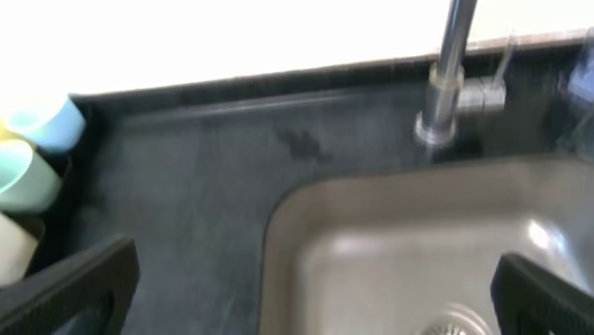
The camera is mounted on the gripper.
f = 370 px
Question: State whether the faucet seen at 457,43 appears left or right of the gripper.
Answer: right

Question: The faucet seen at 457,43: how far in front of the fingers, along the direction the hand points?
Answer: 29.7 centimeters

